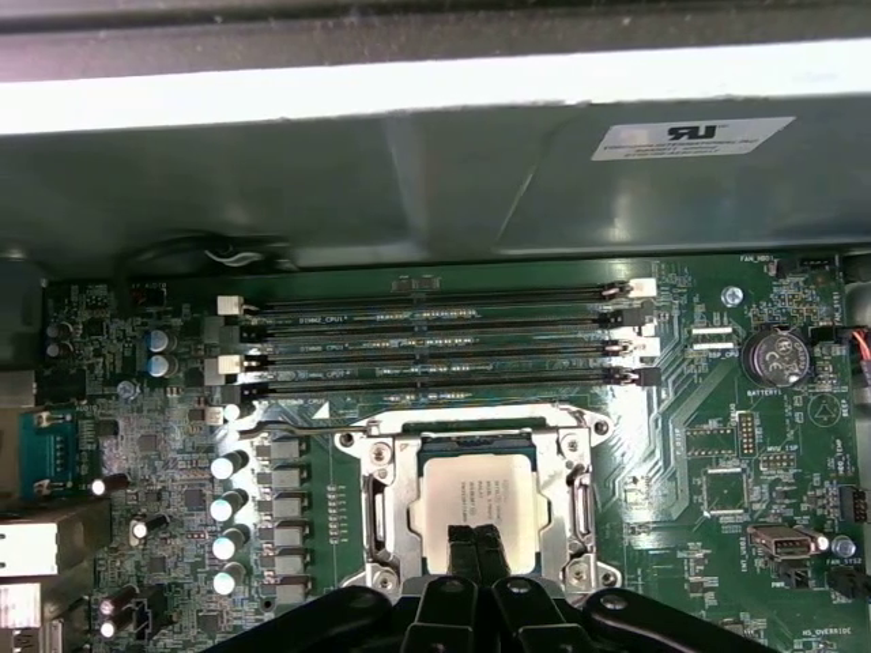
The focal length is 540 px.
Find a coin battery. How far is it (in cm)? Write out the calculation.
Pixel: (776, 355)
Edges: (741, 355), (810, 355)
Span in pixels = 810 - 741 = 69 px
Real span ≈ 2.4 cm
Distance from the camera = focal length · real span / span in pixels = 540 · 2.4 / 69 = 18.8 cm
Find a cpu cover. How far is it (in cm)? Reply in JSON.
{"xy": [384, 491], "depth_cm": 19.3}
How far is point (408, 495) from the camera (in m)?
0.19
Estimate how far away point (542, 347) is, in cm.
19.9
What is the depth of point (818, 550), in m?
0.19
